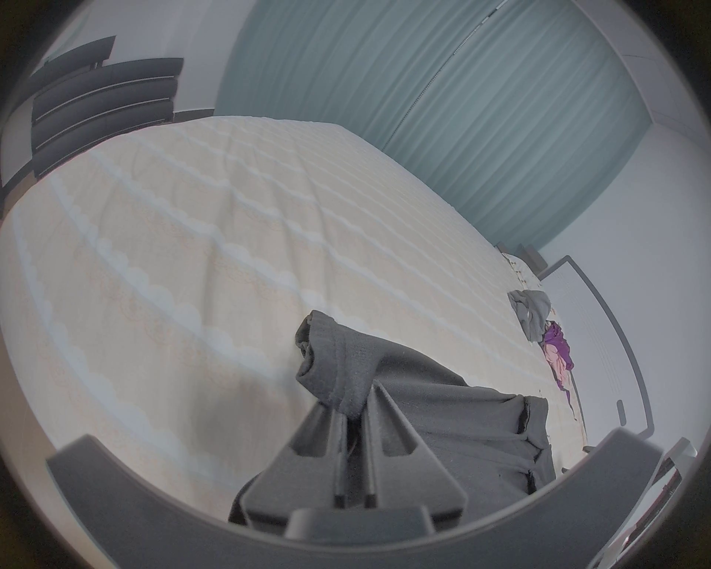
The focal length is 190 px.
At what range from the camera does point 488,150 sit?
1.04 meters

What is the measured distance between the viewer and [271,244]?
18.4 cm

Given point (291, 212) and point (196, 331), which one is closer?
point (196, 331)

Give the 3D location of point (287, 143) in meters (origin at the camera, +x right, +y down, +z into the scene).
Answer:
(-0.158, -0.332, 0.374)

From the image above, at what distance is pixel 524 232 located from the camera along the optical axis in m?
1.37

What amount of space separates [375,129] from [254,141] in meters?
1.25

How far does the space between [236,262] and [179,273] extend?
0.05m

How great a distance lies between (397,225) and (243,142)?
0.35 m

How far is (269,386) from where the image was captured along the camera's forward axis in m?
0.12

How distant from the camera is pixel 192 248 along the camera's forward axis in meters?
0.13

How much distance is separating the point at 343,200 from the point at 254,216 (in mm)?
174

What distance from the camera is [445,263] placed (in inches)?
16.04

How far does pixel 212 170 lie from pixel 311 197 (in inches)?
5.83

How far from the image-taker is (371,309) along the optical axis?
208mm

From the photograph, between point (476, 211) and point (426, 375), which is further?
point (476, 211)

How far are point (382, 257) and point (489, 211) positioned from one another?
5.357 feet

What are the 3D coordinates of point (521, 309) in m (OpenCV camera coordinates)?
(0.594, 0.086, 0.548)

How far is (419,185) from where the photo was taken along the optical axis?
927mm

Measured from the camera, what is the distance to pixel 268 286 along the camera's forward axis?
15.8 centimetres

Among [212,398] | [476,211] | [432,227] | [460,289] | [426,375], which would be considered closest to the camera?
[212,398]

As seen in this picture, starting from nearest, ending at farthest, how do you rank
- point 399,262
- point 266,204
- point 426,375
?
point 426,375 < point 266,204 < point 399,262

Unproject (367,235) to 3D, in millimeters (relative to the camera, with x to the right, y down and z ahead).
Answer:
(21, -79, 296)

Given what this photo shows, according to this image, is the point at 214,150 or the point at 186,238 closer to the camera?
the point at 186,238
